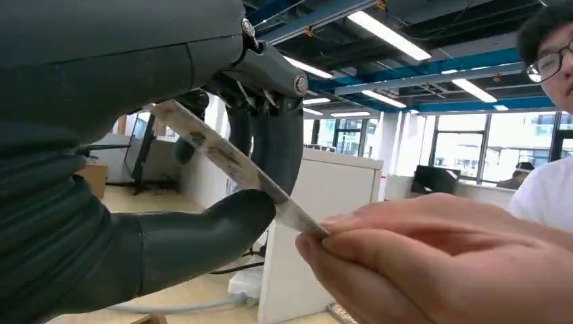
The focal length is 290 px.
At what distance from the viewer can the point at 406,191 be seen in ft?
8.41

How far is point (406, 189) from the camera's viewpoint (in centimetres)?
255.7

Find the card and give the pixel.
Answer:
[230,163]
